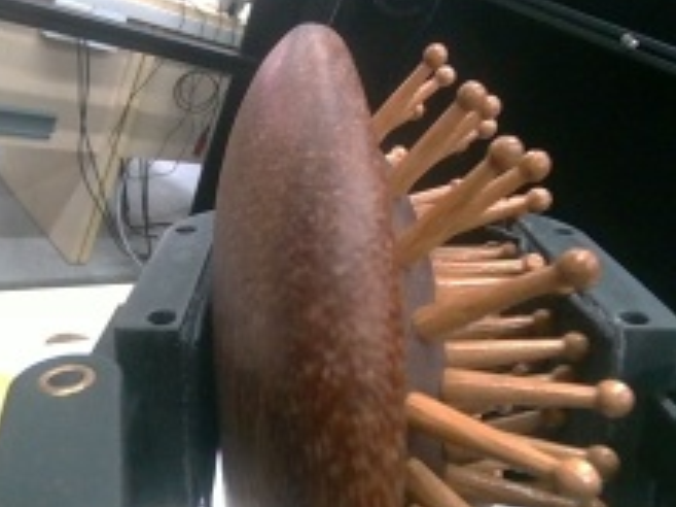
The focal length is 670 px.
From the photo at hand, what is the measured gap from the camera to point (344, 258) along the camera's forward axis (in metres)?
0.068

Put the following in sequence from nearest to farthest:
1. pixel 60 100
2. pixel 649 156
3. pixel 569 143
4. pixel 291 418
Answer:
pixel 291 418, pixel 649 156, pixel 569 143, pixel 60 100

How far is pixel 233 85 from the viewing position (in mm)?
1426

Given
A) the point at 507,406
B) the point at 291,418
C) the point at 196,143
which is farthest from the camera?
the point at 196,143

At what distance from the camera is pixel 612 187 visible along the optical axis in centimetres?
121.2

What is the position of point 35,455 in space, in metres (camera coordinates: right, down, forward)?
(-0.028, 0.019, 0.061)

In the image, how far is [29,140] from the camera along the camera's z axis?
1509 millimetres

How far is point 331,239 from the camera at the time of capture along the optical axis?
6.8 centimetres

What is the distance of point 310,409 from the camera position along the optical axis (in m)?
0.064

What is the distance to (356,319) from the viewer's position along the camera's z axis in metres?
0.066

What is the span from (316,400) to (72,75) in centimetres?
159.8

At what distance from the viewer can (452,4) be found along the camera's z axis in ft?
4.669

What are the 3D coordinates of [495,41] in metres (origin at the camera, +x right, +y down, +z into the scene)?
(0.316, -0.428, 1.354)

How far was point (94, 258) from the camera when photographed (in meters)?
1.803

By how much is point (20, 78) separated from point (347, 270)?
5.110 feet

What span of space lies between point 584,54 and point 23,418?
1309 mm

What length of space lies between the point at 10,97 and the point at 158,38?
435 millimetres

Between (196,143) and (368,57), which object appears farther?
(196,143)

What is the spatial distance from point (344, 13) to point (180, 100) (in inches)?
19.91

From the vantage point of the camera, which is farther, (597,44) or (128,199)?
(128,199)

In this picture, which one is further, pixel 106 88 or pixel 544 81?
pixel 106 88

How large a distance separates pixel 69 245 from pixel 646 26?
1441mm

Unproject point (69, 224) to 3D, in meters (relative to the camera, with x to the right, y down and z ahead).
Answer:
(-0.721, -0.079, 1.755)
